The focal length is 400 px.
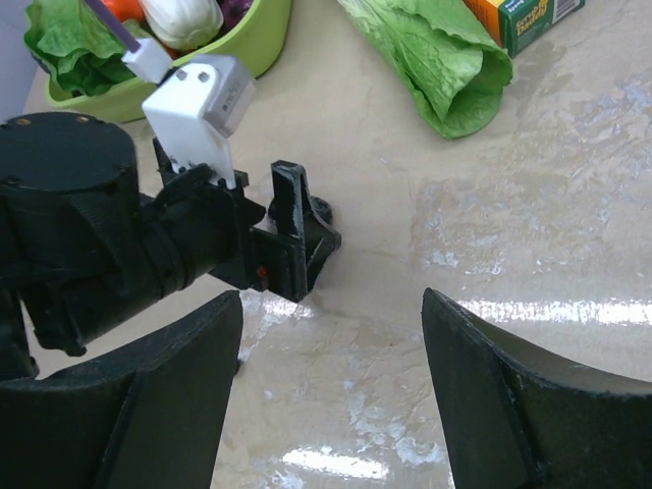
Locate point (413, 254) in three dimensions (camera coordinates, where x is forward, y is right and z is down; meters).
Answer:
(0.335, 0.066, 0.003)

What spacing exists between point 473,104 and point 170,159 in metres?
0.24

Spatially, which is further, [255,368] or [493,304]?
[255,368]

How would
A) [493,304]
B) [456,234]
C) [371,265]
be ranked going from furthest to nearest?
[371,265], [456,234], [493,304]

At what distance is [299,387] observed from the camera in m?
0.34

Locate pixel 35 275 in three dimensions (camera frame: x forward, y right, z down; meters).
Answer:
(0.179, -0.135, 0.011)

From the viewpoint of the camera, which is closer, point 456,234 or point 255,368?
point 456,234

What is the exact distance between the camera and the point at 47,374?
1.582 ft

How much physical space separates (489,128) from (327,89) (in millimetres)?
178

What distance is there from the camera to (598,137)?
11.82 inches

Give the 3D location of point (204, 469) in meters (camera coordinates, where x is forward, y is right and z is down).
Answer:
(0.107, -0.035, 0.059)

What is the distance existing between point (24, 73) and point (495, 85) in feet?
2.76

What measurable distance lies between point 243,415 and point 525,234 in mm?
282

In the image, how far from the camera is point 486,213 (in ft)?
1.05

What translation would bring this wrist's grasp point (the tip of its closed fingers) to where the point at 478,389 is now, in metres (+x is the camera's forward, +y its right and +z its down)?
(-0.059, 0.034, 0.013)

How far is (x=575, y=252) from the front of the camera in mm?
285

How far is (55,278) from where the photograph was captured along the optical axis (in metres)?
0.18

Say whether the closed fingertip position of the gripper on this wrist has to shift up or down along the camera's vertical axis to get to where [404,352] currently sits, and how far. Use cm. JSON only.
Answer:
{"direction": "down", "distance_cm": 6.2}

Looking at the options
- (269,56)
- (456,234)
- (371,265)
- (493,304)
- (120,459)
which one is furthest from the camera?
(269,56)

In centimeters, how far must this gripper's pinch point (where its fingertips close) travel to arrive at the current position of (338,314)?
20.2

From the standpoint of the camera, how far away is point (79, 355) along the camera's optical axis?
211mm

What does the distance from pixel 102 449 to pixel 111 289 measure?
0.17 metres

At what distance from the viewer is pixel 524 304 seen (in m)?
0.29

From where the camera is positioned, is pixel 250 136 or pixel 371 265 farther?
pixel 250 136

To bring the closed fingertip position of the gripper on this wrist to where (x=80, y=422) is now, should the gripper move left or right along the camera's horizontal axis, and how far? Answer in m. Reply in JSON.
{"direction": "left", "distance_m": 0.034}

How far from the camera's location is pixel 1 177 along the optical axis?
14.7 cm

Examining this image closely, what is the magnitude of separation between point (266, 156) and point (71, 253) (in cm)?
28.2
